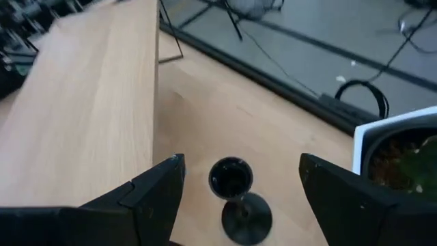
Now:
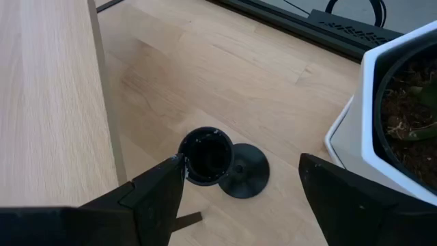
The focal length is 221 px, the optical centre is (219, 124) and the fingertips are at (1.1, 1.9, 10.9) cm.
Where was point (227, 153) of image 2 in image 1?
[245, 184]
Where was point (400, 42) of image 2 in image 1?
[382, 123]
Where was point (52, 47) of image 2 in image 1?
[122, 86]
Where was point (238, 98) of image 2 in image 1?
[252, 153]
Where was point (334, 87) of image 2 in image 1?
[333, 154]
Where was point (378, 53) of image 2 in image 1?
[366, 129]
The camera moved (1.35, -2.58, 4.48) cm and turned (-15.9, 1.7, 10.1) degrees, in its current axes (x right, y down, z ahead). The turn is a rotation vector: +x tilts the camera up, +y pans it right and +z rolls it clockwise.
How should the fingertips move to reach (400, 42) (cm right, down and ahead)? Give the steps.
Same point in image 1: (382, 123)
Lens distortion: small
Without the rotation = (382, 123) rotated by (15.9, -1.7, -10.1) degrees = (373, 31)
Disparity in x = 373 − 400 = -27 px
Pixels from centre = 373 − 219 = 154 px
Depth = (focal length × move right − pixels from centre × move ahead) / disparity = (221 × 1.35 − 154 × 4.48) / (-27) = (298.35 − 689.92) / (-27) = -391.57 / (-27) = 14.5 cm
Right of the camera ≈ 12.0 cm
Down from the camera ≈ -5.5 cm
Offset = (right, down, depth) − fingertips = (12.0, -5.5, 14.5) − (1.1, 1.9, 10.9) = (10.9, -7.4, 3.6) cm
Is that point where the fingertips would close? no
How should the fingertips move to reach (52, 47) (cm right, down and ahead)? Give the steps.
Same point in image 1: (122, 86)
Lens distortion: small
Without the rotation = (122, 86) rotated by (15.9, -1.7, -10.1) degrees = (94, 38)
Disparity in x = 94 − 52 = 42 px
Pixels from centre = 94 − 219 = -125 px
Depth = (focal length × move right − pixels from centre × move ahead) / disparity = (221 × 1.35 − (-125) × 4.48) / 42 = (298.35 − (-560)) / 42 = 858.35 / 42 = 20.4 cm
Right of the camera ≈ -15.6 cm
Down from the camera ≈ -7.2 cm
Offset = (right, down, depth) − fingertips = (-15.6, -7.2, 20.4) − (1.1, 1.9, 10.9) = (-16.7, -9.1, 9.5) cm
Is that point where the fingertips would close? no
